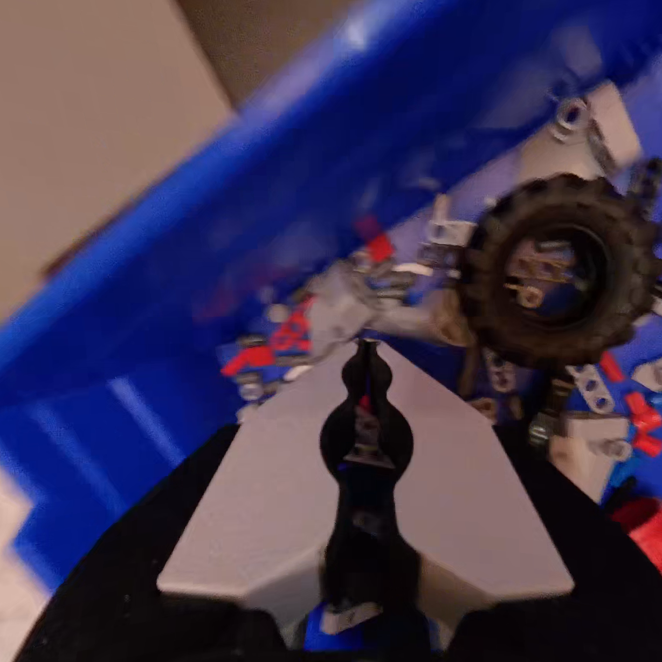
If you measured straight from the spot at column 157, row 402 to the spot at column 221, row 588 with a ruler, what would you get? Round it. About 10cm
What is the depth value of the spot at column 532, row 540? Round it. About 6cm
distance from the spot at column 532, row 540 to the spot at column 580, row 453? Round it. About 10cm
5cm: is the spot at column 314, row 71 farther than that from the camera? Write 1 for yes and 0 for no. 1
